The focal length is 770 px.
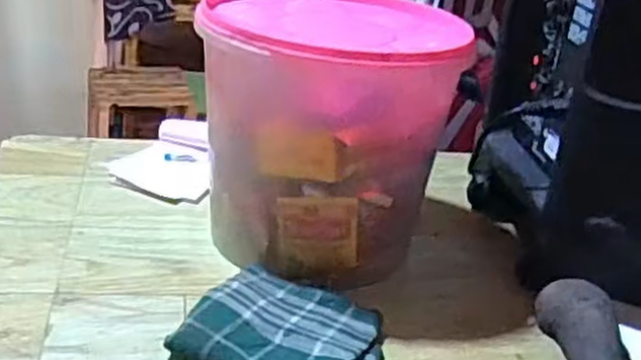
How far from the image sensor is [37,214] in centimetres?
79.5

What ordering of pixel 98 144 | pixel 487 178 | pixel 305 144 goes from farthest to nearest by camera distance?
1. pixel 98 144
2. pixel 487 178
3. pixel 305 144

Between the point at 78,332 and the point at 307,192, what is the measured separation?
23.2 centimetres

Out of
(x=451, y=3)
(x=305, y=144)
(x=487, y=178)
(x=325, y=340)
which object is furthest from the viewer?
(x=451, y=3)

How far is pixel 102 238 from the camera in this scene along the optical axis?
0.765 metres

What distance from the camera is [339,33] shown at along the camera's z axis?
0.700m

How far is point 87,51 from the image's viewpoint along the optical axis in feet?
9.009

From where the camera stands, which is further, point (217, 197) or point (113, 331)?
point (217, 197)

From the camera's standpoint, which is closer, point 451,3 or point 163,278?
point 163,278

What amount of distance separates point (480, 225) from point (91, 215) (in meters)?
0.431

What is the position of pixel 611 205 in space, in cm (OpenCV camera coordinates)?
(27.1, 2.4, 71.7)

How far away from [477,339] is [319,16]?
34.0 cm

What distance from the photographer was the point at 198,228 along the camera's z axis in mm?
798

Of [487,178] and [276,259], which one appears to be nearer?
[276,259]

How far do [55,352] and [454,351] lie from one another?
330 millimetres

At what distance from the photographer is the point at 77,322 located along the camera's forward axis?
639mm

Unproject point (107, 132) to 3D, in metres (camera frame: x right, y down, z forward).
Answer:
(-0.647, -0.145, 2.327)

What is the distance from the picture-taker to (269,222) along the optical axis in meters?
0.715

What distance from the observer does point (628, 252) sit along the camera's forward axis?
28.66 inches

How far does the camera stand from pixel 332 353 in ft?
1.992

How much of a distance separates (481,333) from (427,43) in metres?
0.272

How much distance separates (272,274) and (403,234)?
14.5 centimetres

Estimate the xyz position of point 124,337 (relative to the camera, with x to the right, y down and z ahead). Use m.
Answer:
(-0.163, 0.130, 0.628)
